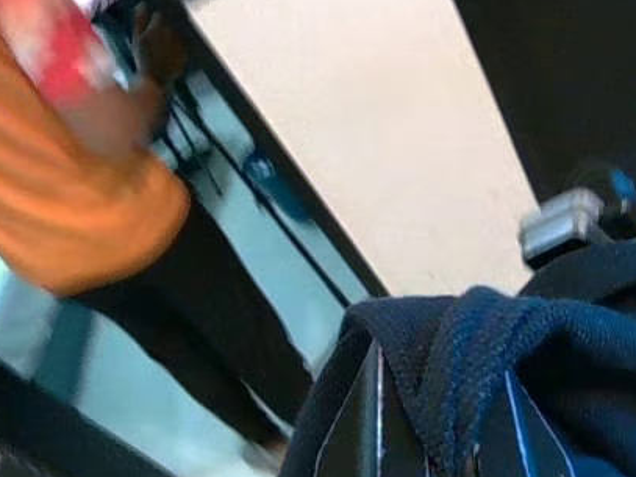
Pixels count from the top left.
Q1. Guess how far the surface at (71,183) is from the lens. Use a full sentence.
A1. The distance between the lens and the surface at (71,183) is 34.9 in.

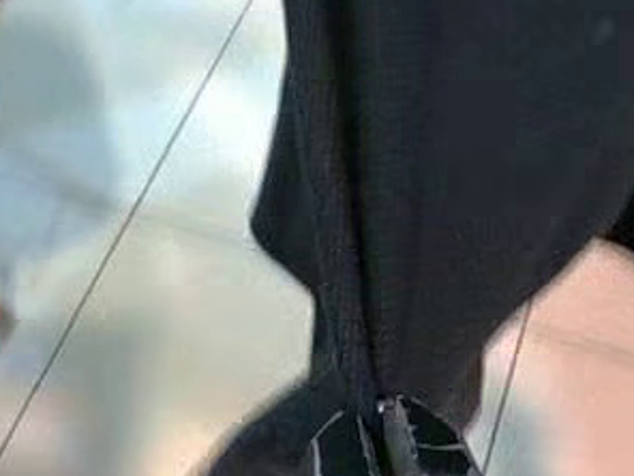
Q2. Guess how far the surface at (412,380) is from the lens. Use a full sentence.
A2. The distance between the lens and the surface at (412,380) is 4.9 in.

